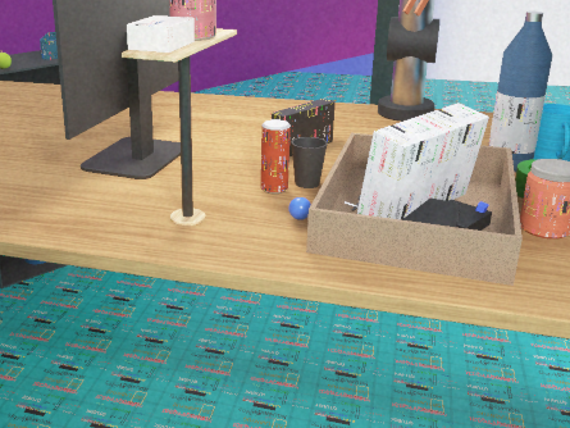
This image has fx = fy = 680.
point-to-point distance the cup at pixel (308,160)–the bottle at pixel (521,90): 43.9 cm.
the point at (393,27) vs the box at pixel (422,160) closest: The box at pixel (422,160).
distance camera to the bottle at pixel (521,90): 136.9 cm.
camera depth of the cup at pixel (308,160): 129.8 cm.
